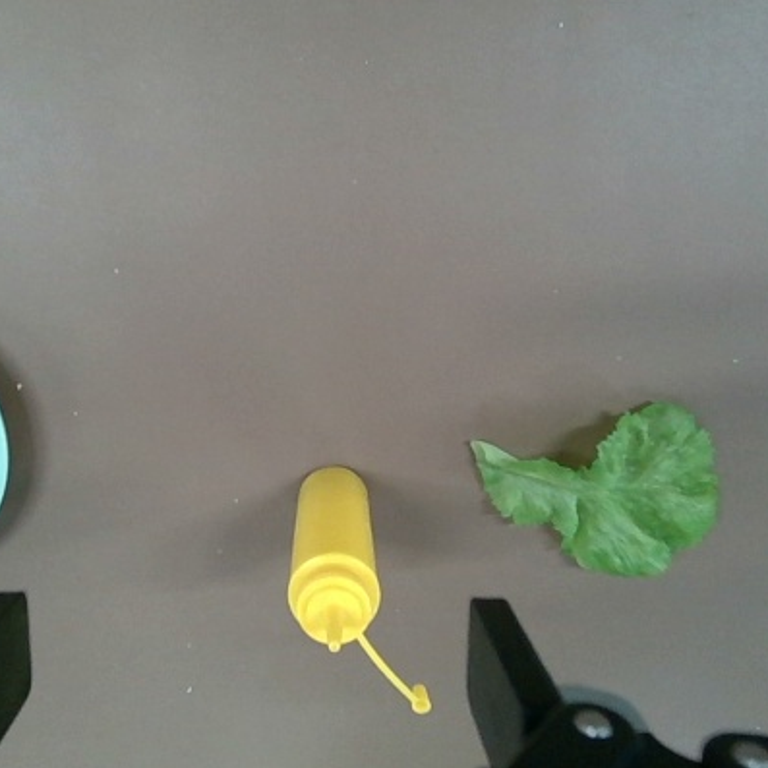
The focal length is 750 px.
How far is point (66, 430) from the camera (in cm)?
51.5
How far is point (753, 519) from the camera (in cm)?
51.2
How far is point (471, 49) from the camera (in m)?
0.46
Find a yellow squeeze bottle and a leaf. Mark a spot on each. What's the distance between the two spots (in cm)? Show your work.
Yellow squeeze bottle: at (331, 590), depth ≈ 36.6 cm
Leaf: at (641, 503), depth ≈ 49.9 cm
Gap in the image plane ≈ 21.3 cm
Depth gap = 49.9 - 36.6 = 13.3 cm
Straight-line distance = √(gap in the image plane² + depth gap²) = √(21.3² + 13.3²) = 25.1 cm
